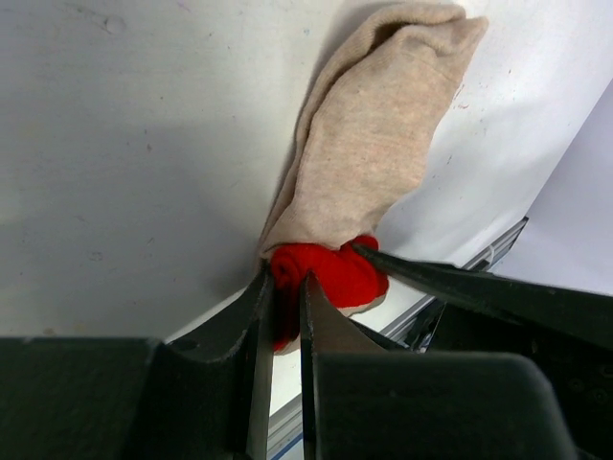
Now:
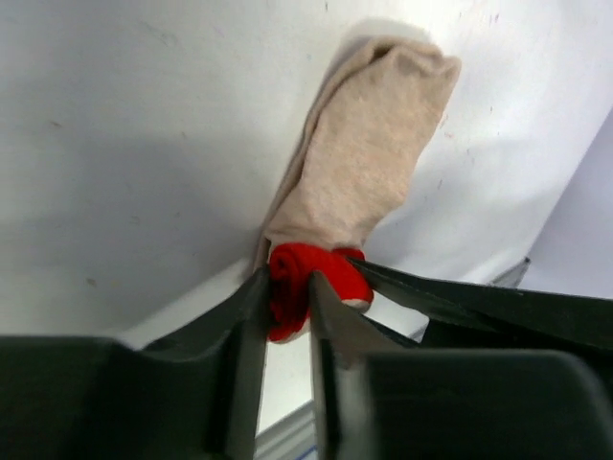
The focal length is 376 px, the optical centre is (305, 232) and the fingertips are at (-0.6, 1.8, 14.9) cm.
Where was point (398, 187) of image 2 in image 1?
[413, 172]
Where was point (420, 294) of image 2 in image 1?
[440, 288]
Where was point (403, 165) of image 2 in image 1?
[417, 147]
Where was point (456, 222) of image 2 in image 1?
[463, 194]
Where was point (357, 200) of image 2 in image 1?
[365, 193]
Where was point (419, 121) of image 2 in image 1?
[434, 92]
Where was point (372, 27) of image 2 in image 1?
out of view
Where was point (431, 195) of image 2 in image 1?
[441, 172]
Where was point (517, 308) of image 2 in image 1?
[548, 307]
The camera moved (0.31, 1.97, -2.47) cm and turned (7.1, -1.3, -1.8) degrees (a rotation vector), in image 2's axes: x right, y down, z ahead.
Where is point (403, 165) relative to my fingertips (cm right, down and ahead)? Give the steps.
Match in image 1: (417, 147)
Lens distortion: small
Corrected for the turn = (417, 147) rotated by (-7.1, 1.3, 1.8) degrees = (426, 198)
Disparity in y = 198 − 165 = 33 px
Pixels from centre = 198 − 232 = -34 px
Depth = (focal length × move down − pixels from centre × move ahead) ÷ disparity = (376 × 1.97 − (-34) × (-2.47)) ÷ 33 = (740.72 − 83.98) ÷ 33 = 656.74 ÷ 33 = 19.9 cm
Right of the camera = (x − centre x) × depth ÷ focal length = (403 − 305) × 19.9 ÷ 376 = 5.2 cm
Down from the camera = (y − centre y) × depth ÷ focal length = (165 − 232) × 19.9 ÷ 376 = -3.5 cm
Offset = (right, down, depth) − fingertips = (5.2, -3.5, 19.9) − (-0.6, 1.8, 14.9) = (5.8, -5.3, 5.0) cm
Between the fingers? no
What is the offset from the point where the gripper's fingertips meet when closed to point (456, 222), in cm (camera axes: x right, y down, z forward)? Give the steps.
Match in image 1: (463, 194)
Lens distortion: small
Corrected for the turn = (463, 194) rotated by (-7.1, 1.3, 1.8) degrees = (473, 246)
Disparity in y = 246 − 222 = 24 px
Pixels from centre = 246 − 232 = 14 px
Depth = (focal length × move down − pixels from centre × move ahead) ÷ disparity = (376 × 1.97 − 14 × (-2.47)) ÷ 24 = (740.72 − (-34.58)) ÷ 24 = 775.3 ÷ 24 = 32.3 cm
Right of the camera = (x − centre x) × depth ÷ focal length = (456 − 305) × 32.3 ÷ 376 = 13.0 cm
Down from the camera = (y − centre y) × depth ÷ focal length = (222 − 232) × 32.3 ÷ 376 = -0.9 cm
Offset = (right, down, depth) − fingertips = (13.0, -0.9, 32.3) − (-0.6, 1.8, 14.9) = (13.6, -2.7, 17.4) cm
Between the fingers? no
